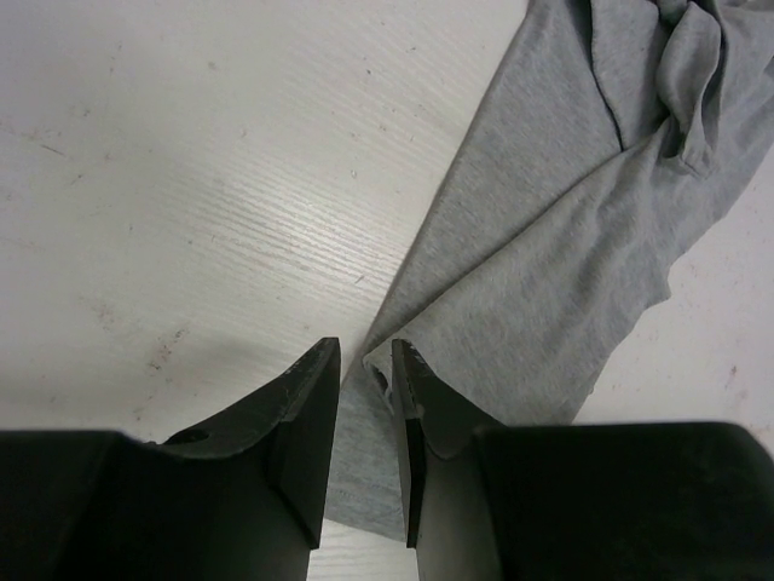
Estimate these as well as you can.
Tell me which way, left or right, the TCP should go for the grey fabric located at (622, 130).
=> Right.
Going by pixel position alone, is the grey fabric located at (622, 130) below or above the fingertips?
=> Above.
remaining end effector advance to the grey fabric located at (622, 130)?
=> About 19.2 cm.
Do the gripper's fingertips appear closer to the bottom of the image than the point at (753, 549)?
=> No.
